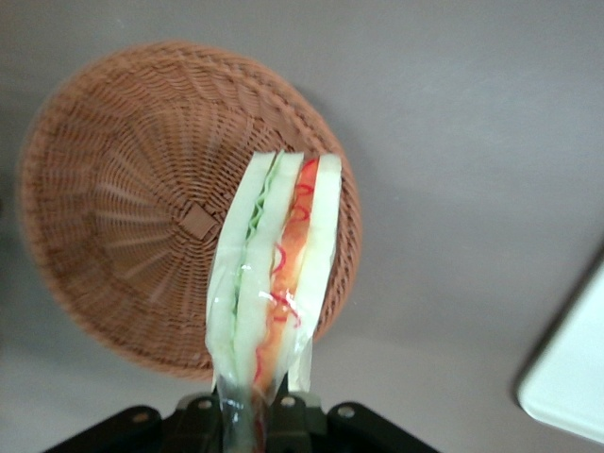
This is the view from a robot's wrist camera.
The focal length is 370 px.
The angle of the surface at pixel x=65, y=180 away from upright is 37 deg.
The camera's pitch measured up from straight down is 16 deg.
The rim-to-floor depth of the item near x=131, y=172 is 0.039 meters.
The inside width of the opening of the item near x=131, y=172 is 0.272 meters.
